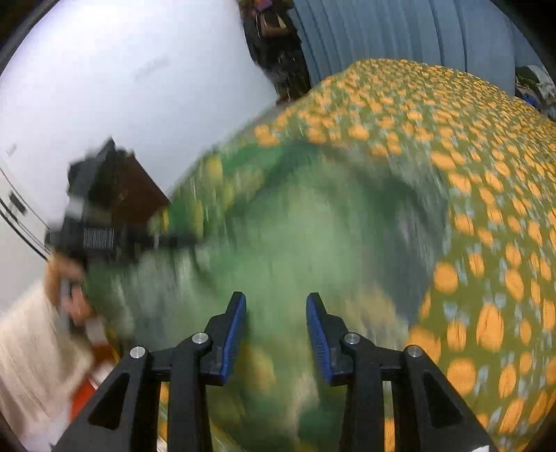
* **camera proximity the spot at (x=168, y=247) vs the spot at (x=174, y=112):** the spot at (x=168, y=247)
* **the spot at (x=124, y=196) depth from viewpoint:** 0.90 metres
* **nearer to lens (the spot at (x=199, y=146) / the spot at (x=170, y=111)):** the spot at (x=170, y=111)
